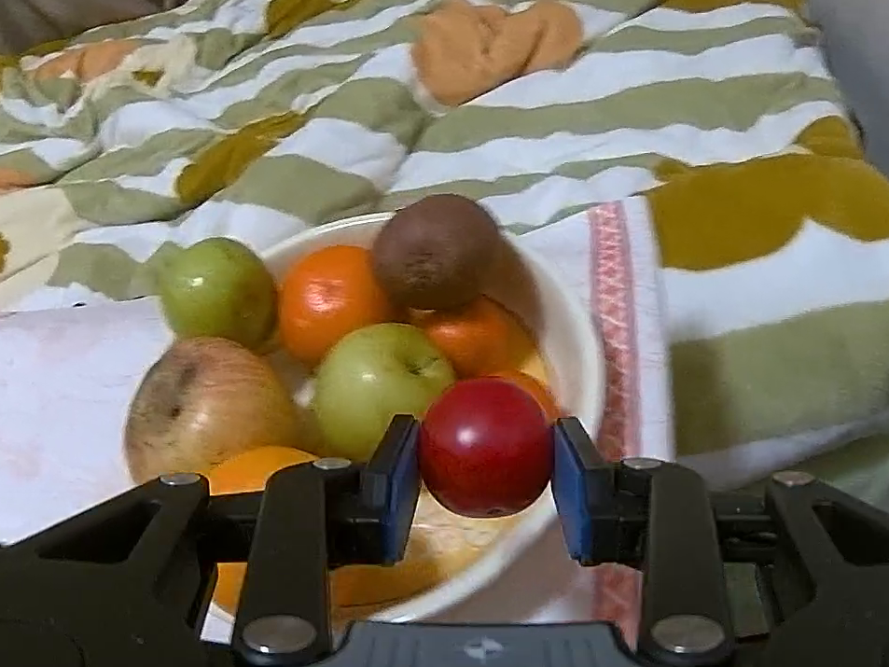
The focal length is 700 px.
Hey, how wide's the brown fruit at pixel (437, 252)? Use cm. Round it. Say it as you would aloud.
Four centimetres.
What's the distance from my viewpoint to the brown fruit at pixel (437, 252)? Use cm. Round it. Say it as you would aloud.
Twenty-six centimetres.
